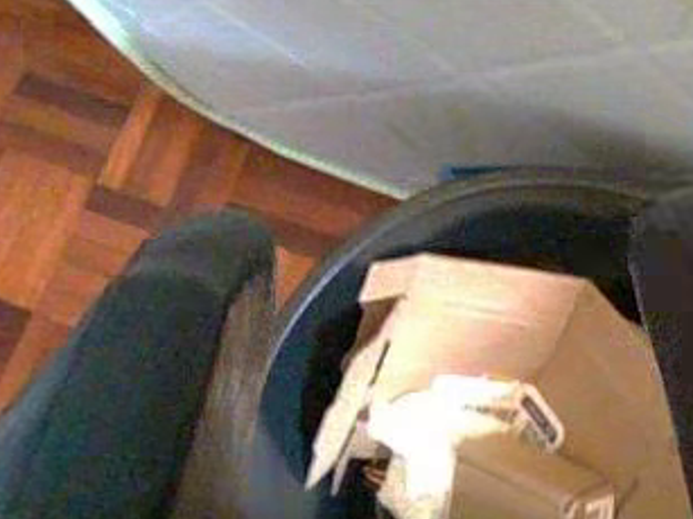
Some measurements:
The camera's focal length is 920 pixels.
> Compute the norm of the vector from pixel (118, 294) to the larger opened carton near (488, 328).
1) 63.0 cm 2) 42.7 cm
2) 42.7 cm
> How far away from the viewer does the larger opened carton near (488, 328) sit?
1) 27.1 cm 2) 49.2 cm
2) 49.2 cm
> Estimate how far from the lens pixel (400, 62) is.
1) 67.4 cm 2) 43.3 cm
2) 43.3 cm
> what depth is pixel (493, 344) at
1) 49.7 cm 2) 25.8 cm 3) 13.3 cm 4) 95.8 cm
1) 49.7 cm
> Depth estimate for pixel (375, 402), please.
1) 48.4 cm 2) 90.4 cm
1) 48.4 cm
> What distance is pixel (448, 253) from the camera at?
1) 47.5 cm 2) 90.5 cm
1) 47.5 cm
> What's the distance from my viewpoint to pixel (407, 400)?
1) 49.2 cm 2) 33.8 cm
1) 49.2 cm
